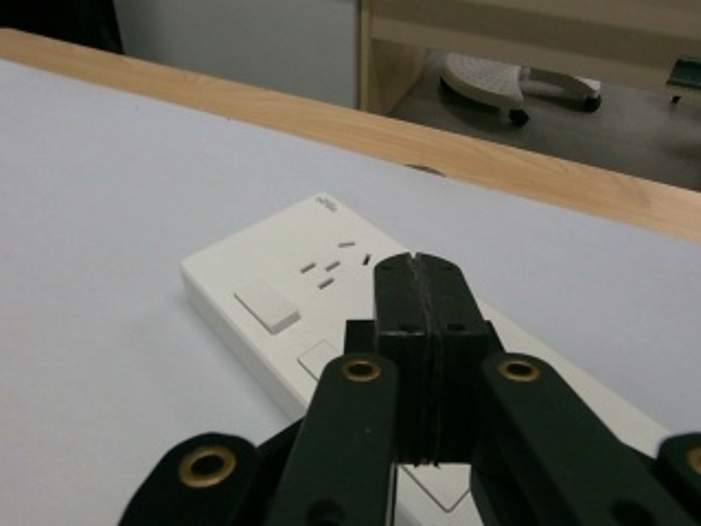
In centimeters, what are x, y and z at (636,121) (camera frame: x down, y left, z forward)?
(-51.9, -105.0, 169.1)

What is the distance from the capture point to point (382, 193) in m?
0.30

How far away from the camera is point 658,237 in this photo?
26.4 cm

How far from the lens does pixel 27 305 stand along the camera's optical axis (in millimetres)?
229

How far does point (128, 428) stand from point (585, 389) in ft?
0.56

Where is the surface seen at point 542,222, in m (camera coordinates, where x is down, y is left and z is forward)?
(-0.024, -0.113, 0.276)

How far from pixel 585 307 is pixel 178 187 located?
0.798 feet

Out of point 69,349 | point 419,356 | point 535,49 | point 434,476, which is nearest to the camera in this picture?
point 419,356

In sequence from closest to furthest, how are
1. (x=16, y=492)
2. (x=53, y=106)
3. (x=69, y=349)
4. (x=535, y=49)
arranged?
(x=16, y=492), (x=69, y=349), (x=53, y=106), (x=535, y=49)

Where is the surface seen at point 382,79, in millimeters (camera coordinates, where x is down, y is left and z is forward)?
(-591, -104, 1532)

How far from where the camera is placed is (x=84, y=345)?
0.21m

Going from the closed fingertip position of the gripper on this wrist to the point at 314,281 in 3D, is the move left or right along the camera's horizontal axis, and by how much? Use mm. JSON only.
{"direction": "left", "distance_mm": 29}

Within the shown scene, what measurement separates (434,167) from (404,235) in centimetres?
11.0

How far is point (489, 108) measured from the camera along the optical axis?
1739mm

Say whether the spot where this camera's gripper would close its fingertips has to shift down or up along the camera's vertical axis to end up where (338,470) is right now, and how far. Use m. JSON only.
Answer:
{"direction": "down", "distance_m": 0.017}

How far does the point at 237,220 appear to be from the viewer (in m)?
0.28

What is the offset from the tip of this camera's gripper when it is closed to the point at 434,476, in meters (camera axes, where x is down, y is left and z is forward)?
(0.059, -0.012, 0.033)

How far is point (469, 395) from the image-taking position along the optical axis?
0.08 m

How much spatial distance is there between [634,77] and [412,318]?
136.2 centimetres

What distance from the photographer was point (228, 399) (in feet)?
0.63

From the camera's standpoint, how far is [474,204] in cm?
28.7

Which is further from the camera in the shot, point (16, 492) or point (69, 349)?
point (69, 349)

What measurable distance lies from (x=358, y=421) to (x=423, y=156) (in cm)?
32.9

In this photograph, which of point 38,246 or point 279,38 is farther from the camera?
point 279,38

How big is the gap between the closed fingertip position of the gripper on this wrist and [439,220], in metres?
0.17

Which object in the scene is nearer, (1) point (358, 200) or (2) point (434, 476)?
(2) point (434, 476)

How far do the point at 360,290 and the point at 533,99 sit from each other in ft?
6.08
